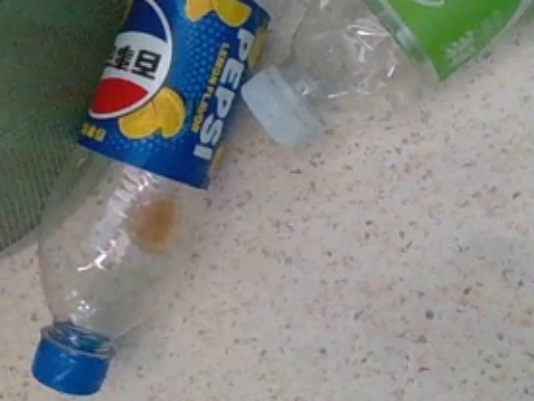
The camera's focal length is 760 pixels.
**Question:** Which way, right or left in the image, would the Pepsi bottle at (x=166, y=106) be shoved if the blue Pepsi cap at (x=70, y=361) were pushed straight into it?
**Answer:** Right

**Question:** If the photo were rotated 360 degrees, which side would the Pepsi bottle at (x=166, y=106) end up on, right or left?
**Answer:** Left

